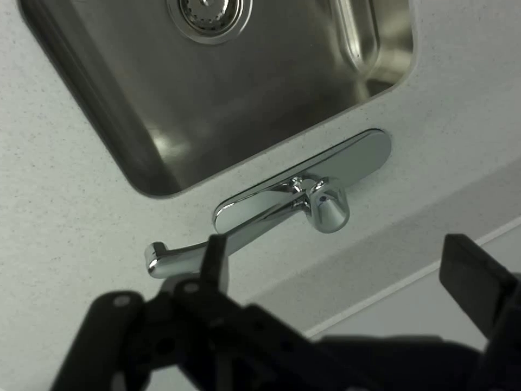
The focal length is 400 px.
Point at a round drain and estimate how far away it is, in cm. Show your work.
Pixel: (209, 20)
Opposite edges: (174, 22), (246, 22)
Size in pixels = 246 - 174 = 72 px
True size: about 10.4 cm
Distance from the camera = focal length * true size / size in pixels = 400 * 10.4 / 72 = 57.8 cm
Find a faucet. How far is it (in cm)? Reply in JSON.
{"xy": [308, 196], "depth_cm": 47.4}
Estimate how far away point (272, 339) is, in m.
0.088
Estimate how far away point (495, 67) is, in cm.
53.4
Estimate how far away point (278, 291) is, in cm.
60.3
